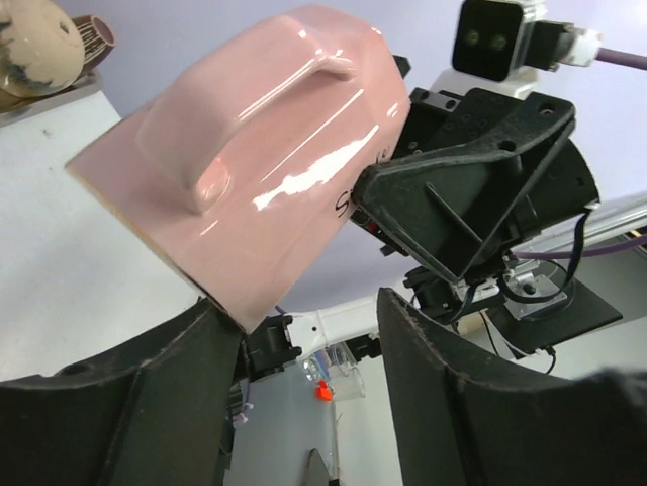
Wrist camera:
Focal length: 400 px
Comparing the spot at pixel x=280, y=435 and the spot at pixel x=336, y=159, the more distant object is the spot at pixel x=280, y=435.
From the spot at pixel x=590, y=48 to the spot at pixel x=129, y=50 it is 65.6 cm.
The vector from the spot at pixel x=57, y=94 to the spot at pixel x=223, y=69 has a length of 56.3 cm.
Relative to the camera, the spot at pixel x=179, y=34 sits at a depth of 63.1 cm.
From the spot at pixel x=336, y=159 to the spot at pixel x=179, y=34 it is 64.1 cm.
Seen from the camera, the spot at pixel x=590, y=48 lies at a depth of 22.3 cm.
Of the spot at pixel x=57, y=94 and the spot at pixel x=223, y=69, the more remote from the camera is the spot at pixel x=57, y=94.
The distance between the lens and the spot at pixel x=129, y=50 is 63.8 cm.
